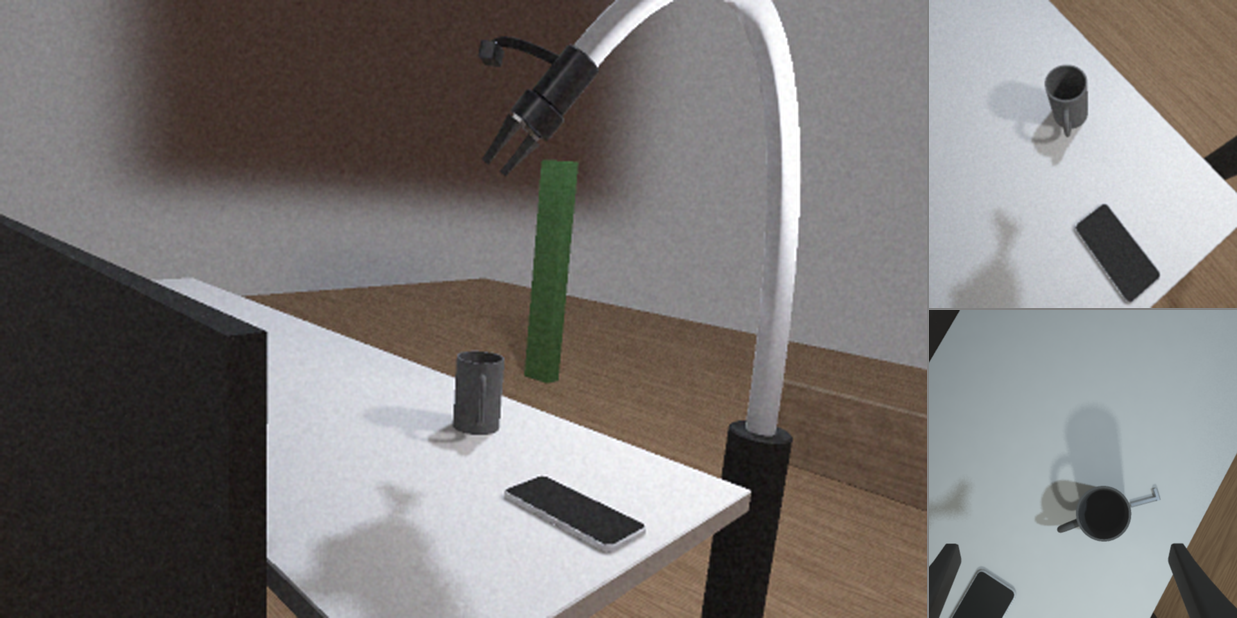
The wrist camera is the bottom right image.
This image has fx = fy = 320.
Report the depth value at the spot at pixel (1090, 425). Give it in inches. Roughly 21.1 in.
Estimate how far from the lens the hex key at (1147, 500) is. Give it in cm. That's 50.9 cm.
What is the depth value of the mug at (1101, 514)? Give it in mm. 515 mm from the camera.
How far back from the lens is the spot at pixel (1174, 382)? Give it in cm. The spot at pixel (1174, 382) sits about 53.4 cm away.
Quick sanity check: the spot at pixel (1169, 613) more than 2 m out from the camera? no
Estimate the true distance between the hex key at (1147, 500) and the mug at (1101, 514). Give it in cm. Around 7.7 cm, point to point.
